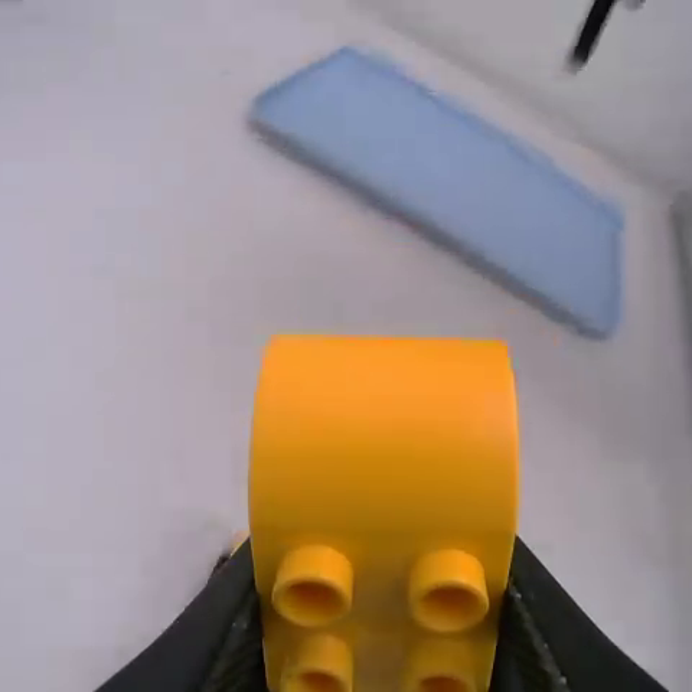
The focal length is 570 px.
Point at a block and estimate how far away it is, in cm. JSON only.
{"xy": [384, 434], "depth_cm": 6.3}
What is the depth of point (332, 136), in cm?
50.5
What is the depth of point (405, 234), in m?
0.468
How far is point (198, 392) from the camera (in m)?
0.296
